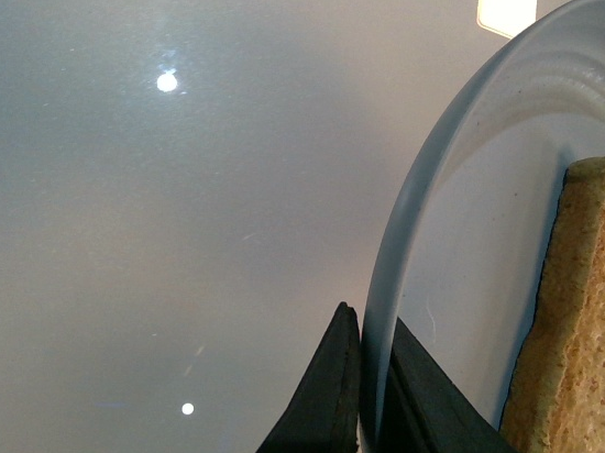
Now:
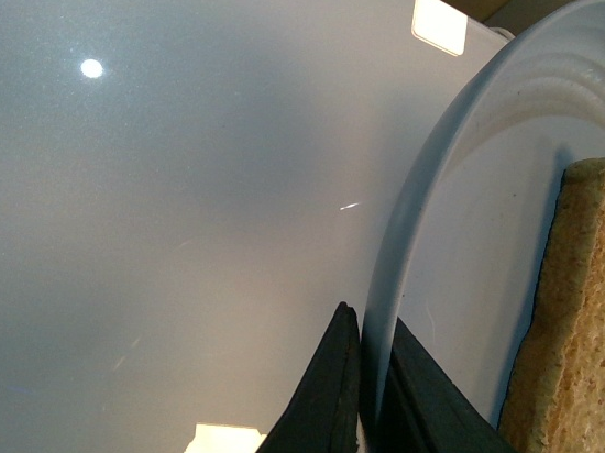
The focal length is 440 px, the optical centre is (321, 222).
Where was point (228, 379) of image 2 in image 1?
hidden
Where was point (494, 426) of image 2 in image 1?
moved
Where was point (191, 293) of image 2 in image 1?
hidden
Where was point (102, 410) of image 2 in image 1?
hidden
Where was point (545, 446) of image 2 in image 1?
moved
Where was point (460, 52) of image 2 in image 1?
out of view
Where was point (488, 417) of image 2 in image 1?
moved
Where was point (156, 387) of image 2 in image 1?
hidden
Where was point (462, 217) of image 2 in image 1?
moved
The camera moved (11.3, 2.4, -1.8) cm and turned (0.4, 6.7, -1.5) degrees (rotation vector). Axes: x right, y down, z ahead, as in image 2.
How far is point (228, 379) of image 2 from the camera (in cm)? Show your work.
Match in image 1: hidden, so can't triangulate
Estimated depth ≈ 40.1 cm
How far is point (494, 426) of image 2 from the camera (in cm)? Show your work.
Match in image 1: it moved, so can't triangulate
Estimated depth ≈ 13.2 cm
